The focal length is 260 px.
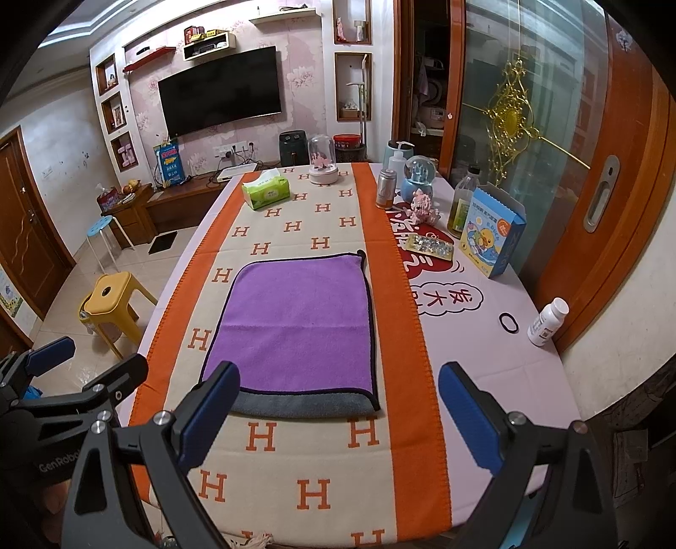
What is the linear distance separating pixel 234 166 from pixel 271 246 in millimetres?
1955

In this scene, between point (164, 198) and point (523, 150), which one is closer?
point (523, 150)

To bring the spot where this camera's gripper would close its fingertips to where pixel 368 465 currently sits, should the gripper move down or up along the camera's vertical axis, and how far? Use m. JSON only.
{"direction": "down", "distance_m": 0.204}

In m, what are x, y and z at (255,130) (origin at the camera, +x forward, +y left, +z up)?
(1.864, 0.730, 1.397)

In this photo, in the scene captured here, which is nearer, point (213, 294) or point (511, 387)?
point (511, 387)

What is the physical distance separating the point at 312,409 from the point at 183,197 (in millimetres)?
2248

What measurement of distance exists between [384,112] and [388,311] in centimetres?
190.0

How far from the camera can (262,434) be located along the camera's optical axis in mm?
327

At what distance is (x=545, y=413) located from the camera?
1.009 ft

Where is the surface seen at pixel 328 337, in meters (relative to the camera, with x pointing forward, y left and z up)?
(0.439, 0.018, -0.080)

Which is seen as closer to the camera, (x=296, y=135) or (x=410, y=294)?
(x=410, y=294)

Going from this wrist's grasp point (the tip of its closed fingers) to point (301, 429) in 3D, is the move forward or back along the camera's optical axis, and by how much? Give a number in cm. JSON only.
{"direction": "forward", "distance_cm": 20.5}

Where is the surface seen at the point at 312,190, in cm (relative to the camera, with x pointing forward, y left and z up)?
(82.4, 9.2, 33.6)

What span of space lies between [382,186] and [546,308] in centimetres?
52.7

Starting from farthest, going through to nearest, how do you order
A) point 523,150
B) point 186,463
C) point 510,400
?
point 523,150 > point 510,400 > point 186,463

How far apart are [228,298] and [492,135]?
85.6 centimetres

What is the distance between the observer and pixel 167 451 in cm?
5.4

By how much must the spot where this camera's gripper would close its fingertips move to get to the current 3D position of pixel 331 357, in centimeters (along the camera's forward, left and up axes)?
(28.4, 1.5, -7.2)

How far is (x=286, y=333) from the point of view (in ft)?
1.457

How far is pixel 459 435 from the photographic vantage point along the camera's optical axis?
312mm

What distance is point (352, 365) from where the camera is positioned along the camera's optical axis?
401 millimetres

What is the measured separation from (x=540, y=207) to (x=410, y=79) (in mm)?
1305

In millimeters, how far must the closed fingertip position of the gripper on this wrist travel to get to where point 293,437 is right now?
272

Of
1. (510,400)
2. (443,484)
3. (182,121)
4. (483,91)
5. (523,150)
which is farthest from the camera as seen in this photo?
(182,121)

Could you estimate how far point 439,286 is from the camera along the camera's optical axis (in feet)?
1.699

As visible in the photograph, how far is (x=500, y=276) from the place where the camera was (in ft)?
1.757

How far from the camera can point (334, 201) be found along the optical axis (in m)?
0.768
